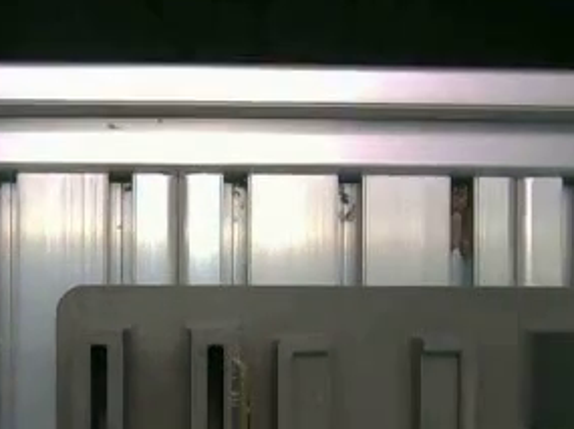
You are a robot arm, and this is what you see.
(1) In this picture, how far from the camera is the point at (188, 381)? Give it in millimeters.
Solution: around 260 millimeters
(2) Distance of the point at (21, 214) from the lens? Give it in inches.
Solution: around 10.6 inches
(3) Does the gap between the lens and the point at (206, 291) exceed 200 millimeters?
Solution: yes
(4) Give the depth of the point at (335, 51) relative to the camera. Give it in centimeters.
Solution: around 116.9 centimeters
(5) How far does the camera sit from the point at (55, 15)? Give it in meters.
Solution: around 1.114 meters
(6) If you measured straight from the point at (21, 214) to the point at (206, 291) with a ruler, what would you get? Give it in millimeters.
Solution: around 69 millimeters
